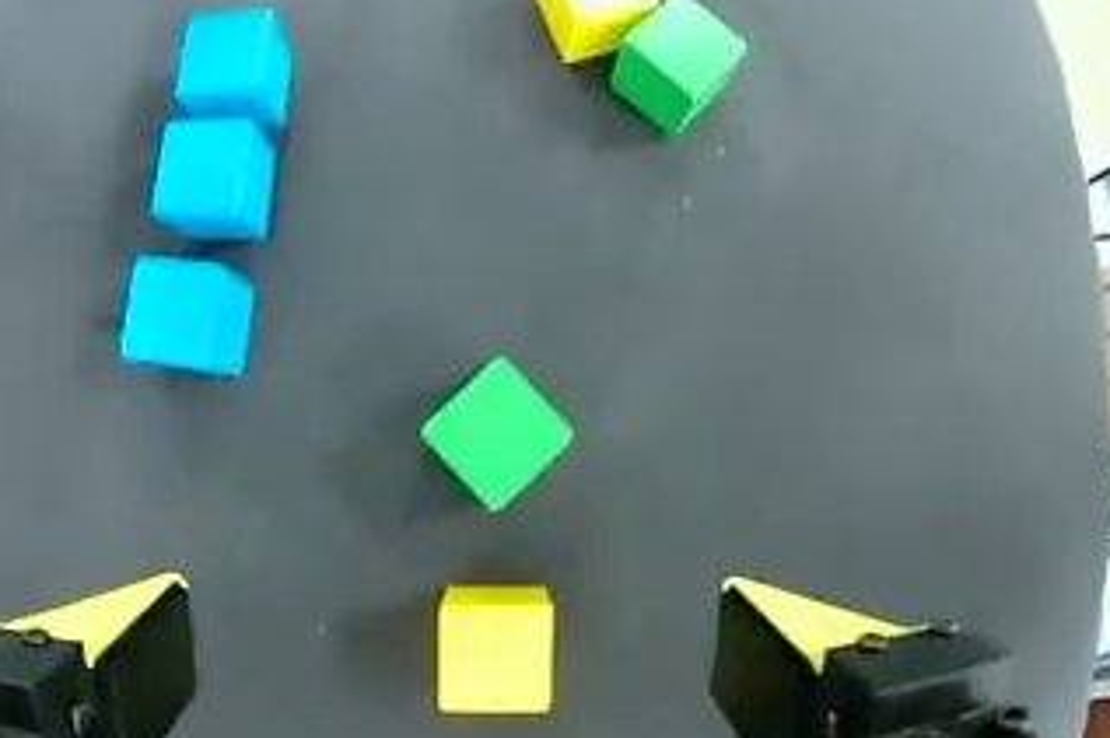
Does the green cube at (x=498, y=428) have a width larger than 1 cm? Yes.
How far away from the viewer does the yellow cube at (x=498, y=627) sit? 18.4 cm.
